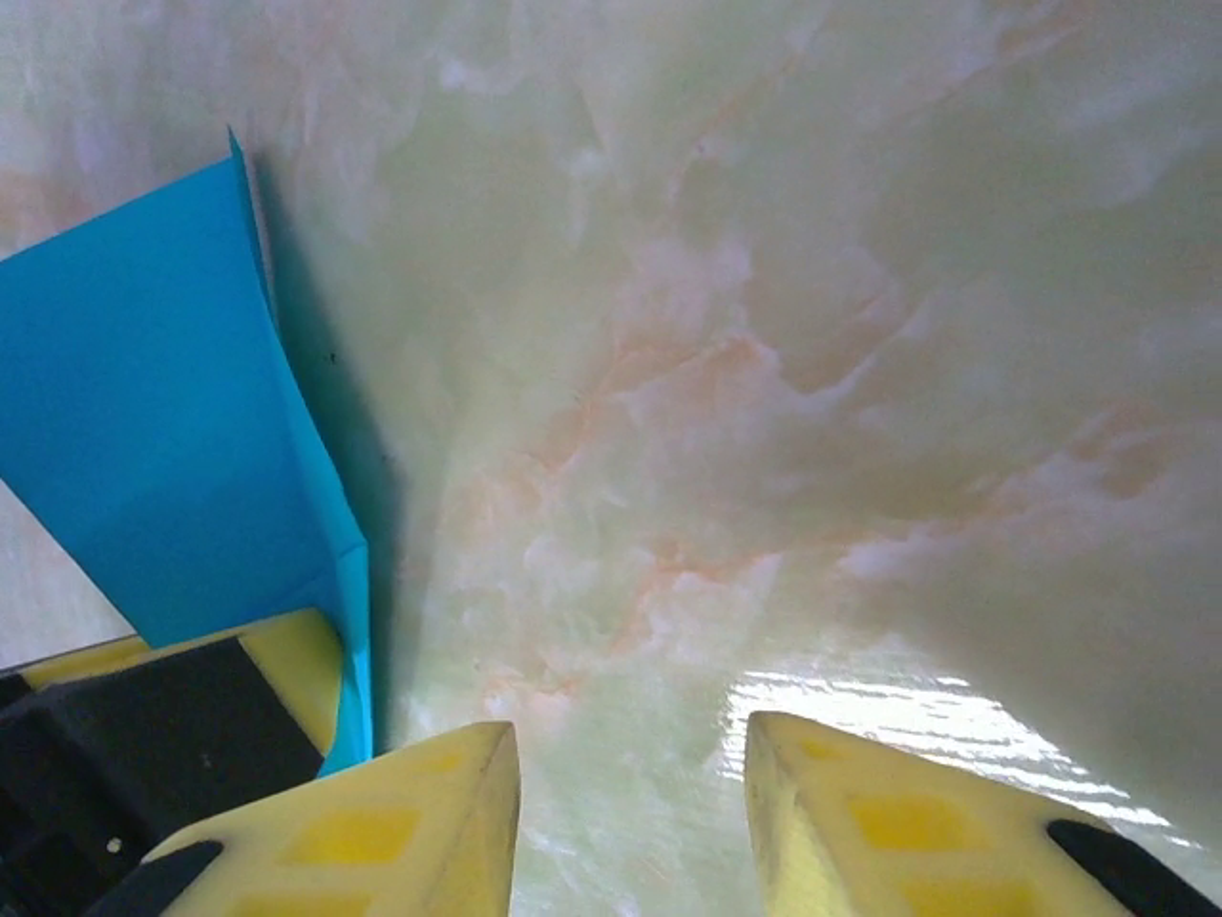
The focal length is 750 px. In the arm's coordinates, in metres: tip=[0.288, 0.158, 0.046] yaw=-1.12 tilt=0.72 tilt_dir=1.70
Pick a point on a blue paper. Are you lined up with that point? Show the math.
Blue paper: pixel (163, 449)
Going straight down, the gripper lands at: (767, 648)
Offset right in the picture ≈ -0.154 m
Offset up in the picture ≈ 0.020 m
Picture right, in the arm's axes = (cos(yaw), sin(yaw)) = (cos(-1.12), sin(-1.12)) = (0.436, -0.900)
Picture up, in the arm's axes = (-sin(yaw), cos(yaw)) = (0.900, 0.436)
Move = offset right × picture right + offset up × picture up = -0.154 × (0.436, -0.900) + 0.020 × (0.900, 0.436) = (-0.049, 0.147) m
New position = tip + move = (0.288, 0.158) + (-0.049, 0.147) = (0.239, 0.305) m
Length of the move = √((-0.049)² + 0.147²) = 0.155 m
Lined up (within 0.02 m)? 0.155 ≥ 0.02, so no
